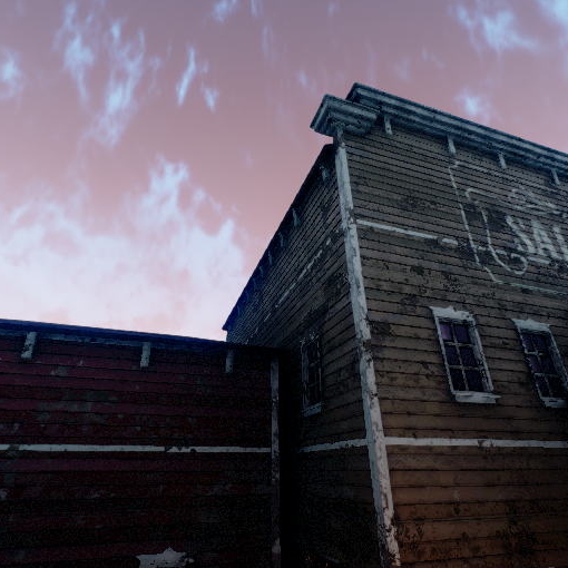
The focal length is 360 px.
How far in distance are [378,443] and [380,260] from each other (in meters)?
3.28

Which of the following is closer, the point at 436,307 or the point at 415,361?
the point at 415,361

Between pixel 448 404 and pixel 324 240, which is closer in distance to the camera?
pixel 448 404

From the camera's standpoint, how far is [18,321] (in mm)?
7823

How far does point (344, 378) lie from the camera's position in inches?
245

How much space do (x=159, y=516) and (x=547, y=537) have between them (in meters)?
6.28

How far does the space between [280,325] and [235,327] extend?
21.2ft

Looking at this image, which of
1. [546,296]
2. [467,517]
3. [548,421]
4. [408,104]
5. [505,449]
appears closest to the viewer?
[467,517]

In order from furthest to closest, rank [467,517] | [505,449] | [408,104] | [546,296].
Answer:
[408,104] → [546,296] → [505,449] → [467,517]

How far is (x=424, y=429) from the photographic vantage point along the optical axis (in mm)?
5553

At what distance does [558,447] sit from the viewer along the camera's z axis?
6.28 m

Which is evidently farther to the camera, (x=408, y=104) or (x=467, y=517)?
(x=408, y=104)

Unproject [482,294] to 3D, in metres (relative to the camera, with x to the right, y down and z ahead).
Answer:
(4.04, 0.22, 7.39)

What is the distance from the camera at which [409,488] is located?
5050 millimetres

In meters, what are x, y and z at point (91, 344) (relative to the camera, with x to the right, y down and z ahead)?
(-3.92, 1.24, 7.12)

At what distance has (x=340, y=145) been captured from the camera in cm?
798

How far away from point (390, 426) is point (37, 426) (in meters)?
6.11

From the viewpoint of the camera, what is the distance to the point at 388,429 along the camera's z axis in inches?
210

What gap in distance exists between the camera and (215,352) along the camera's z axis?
7890 mm

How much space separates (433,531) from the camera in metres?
4.87

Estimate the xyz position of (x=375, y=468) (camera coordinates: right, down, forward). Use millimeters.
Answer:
(1294, 2609, 5018)

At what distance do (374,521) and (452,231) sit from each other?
19.6ft

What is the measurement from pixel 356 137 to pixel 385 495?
23.6ft
